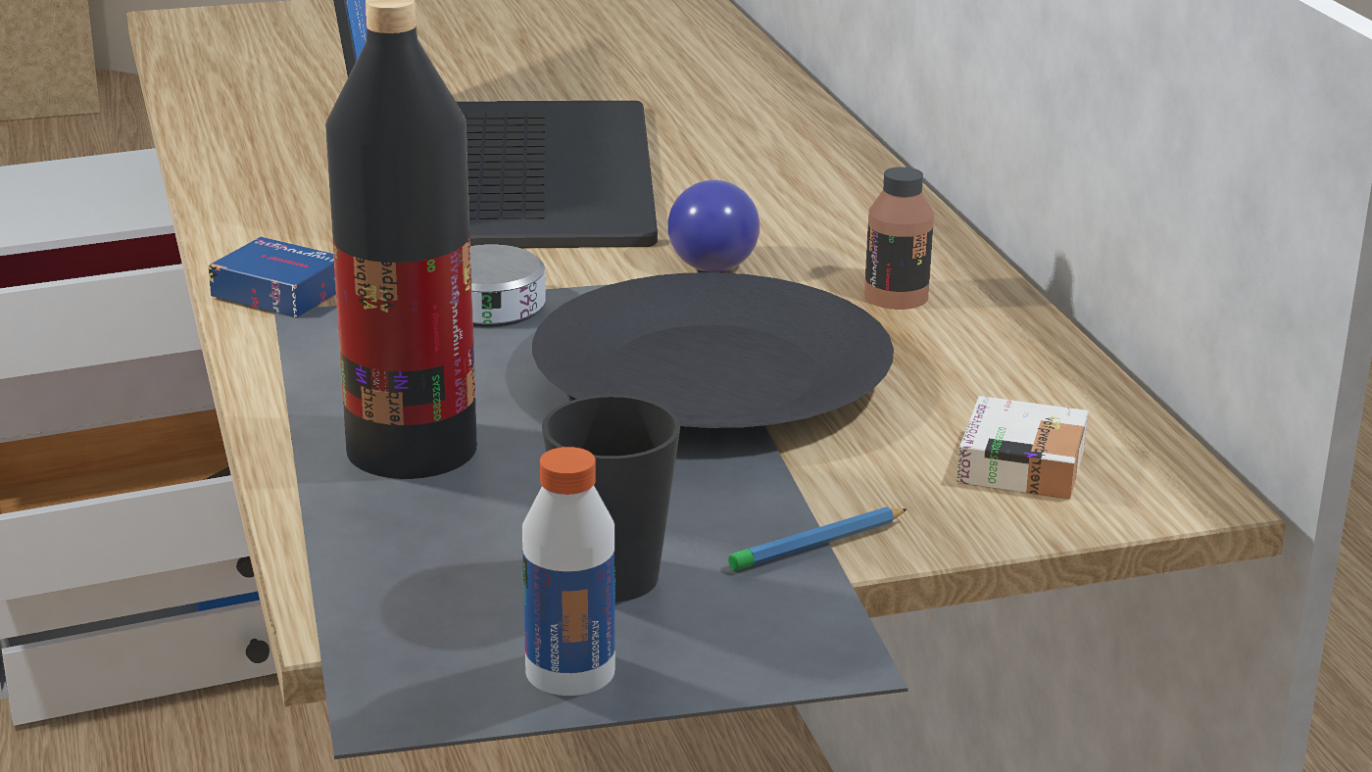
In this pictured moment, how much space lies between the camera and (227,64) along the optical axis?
7.333 ft

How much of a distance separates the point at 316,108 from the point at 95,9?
104.50 inches

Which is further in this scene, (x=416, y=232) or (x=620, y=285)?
(x=620, y=285)

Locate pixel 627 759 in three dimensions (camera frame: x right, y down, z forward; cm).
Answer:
(-6.5, 42.0, 249.0)

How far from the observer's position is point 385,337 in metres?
1.417

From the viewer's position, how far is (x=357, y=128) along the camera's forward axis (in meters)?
1.363

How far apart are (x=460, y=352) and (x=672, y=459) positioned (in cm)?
20.9

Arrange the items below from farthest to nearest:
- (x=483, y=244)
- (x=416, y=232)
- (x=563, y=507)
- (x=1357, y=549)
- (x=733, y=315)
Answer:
(x=1357, y=549), (x=483, y=244), (x=733, y=315), (x=416, y=232), (x=563, y=507)

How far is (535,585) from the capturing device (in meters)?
1.216

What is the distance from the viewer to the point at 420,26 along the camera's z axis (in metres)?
2.354

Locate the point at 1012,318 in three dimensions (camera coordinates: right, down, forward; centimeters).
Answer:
(25.1, -5.2, 170.7)

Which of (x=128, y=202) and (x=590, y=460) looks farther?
(x=128, y=202)

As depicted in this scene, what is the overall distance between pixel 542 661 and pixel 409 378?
26.9 cm

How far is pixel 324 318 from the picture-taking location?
1.686 m

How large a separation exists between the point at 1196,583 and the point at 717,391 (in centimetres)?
37.2

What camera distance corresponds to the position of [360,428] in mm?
1458

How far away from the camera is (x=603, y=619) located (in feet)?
4.032
